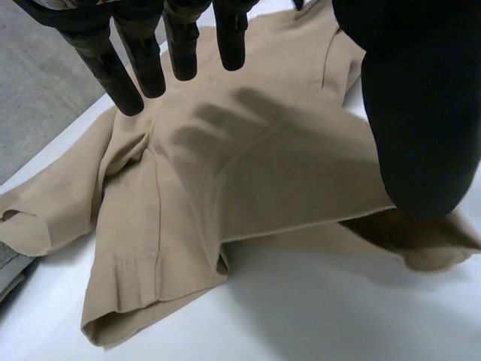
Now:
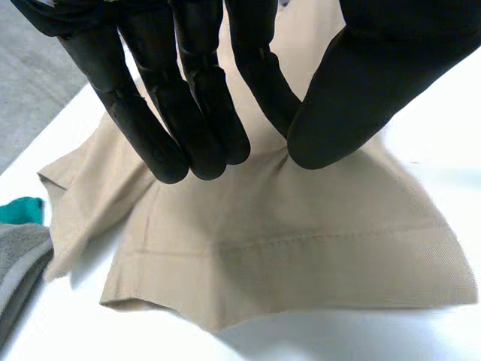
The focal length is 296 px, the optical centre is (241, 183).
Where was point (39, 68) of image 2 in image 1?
[57, 74]
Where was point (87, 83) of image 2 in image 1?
[105, 93]
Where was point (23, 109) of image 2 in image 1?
[36, 115]
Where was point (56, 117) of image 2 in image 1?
[69, 126]
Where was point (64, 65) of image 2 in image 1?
[82, 74]
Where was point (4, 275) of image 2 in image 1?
out of view
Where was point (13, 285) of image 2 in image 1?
out of view
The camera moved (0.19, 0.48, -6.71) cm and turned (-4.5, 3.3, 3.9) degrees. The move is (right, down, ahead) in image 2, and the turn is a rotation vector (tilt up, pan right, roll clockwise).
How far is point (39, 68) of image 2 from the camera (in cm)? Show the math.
In image 1: (57, 74)
Lens distortion: small
Without the rotation = (57, 74) rotated by (4.5, -3.3, -3.9) degrees = (17, 56)
Disparity in x = 17 - 39 = -22 px
Pixels from centre = 17 - 241 = -224 px
Depth = (focal length × move right - pixels from centre × move ahead) / disparity = (296 × 0.19 - (-224) × (-6.71)) / (-22) = (56.24 - 1503.04) / (-22) = -1446.8 / (-22) = 65.8 cm
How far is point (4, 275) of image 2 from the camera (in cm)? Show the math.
In image 1: out of view, so can't triangulate
Depth ≈ 30.1 cm
